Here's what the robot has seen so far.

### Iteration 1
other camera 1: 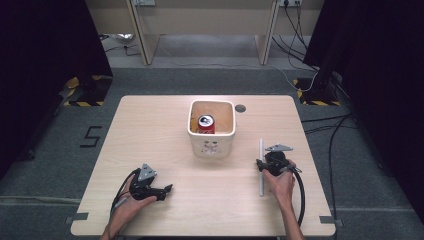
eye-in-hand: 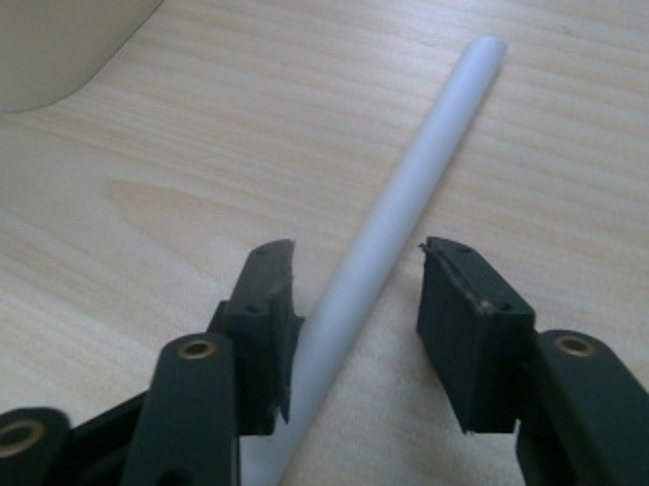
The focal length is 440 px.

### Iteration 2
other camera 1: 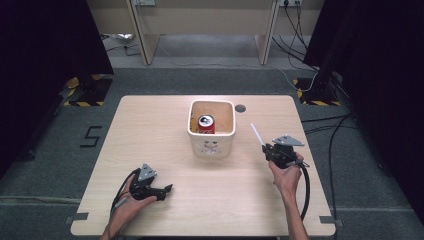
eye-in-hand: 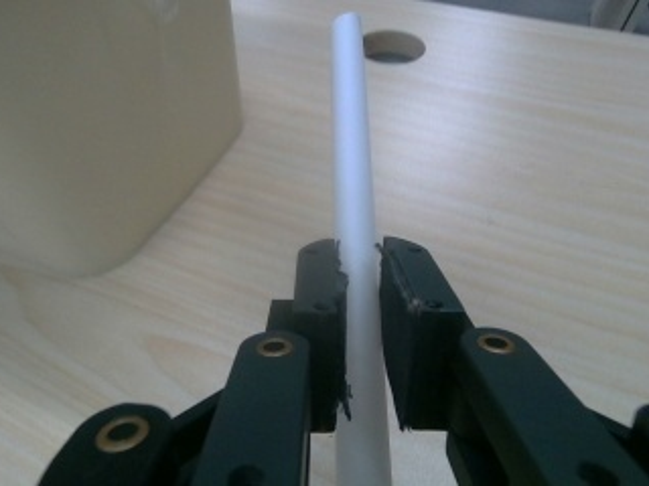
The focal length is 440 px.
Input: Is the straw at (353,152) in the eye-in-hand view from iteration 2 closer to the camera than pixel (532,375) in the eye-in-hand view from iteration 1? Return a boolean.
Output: false
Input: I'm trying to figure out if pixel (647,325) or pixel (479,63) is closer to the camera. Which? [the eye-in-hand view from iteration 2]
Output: pixel (647,325)
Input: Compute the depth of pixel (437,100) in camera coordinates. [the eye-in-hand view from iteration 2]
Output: 27.9 centimeters
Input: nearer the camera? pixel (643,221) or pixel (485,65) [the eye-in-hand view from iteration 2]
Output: pixel (643,221)
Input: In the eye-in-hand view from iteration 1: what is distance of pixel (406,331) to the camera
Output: 11.2 centimeters
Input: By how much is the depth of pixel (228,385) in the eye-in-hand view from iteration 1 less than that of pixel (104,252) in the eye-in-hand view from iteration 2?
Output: 12.9 centimeters
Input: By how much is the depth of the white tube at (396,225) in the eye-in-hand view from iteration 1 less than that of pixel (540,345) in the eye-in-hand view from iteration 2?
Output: 5.8 centimeters
